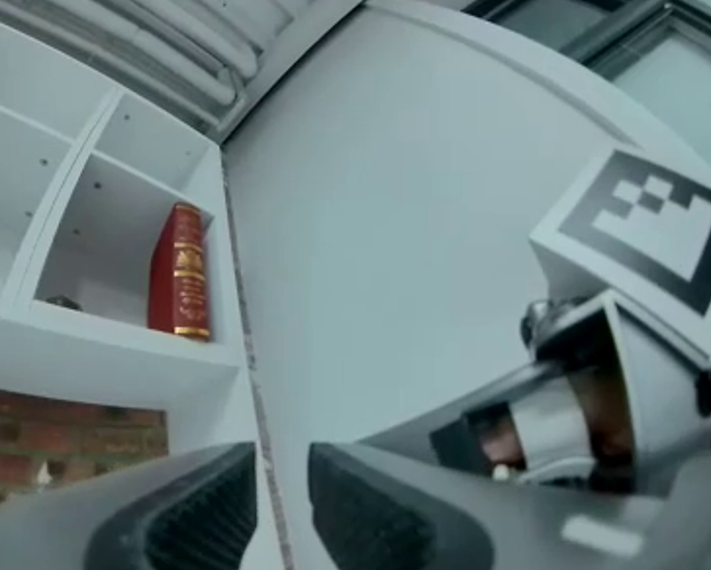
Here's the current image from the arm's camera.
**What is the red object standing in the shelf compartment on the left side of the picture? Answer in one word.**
Book

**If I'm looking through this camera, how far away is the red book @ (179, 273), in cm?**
37.2 centimetres

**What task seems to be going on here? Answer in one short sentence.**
The gripper is open and empty near a shelf, but the exact task isn't clear from this photo.

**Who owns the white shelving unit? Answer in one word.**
Unknown

